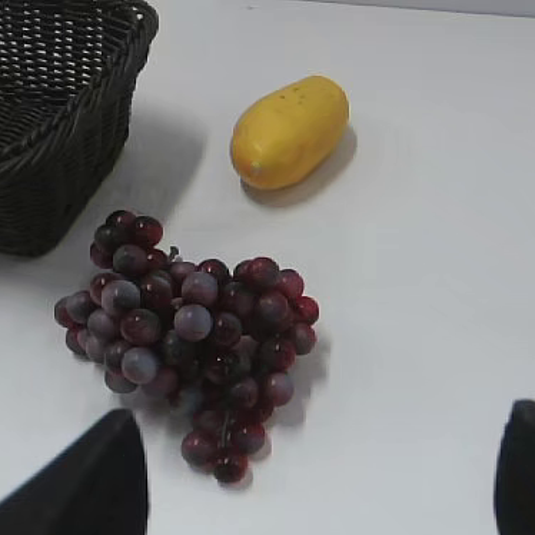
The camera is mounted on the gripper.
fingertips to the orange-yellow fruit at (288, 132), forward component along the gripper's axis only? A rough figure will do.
38 centimeters
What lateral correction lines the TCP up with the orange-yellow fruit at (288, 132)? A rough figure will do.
left: 2 centimeters
